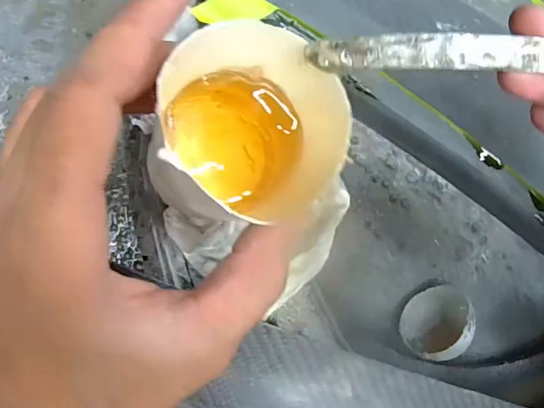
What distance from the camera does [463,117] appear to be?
0.210 meters

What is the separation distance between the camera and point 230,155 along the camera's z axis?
19.7 cm

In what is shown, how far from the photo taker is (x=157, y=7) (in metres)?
0.121

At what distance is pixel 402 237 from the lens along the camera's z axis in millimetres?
501

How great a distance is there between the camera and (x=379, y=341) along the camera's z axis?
0.479 metres

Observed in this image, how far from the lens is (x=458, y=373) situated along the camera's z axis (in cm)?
48.6

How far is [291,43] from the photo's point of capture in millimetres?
159

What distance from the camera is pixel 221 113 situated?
196 mm

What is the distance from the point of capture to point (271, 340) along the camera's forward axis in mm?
233
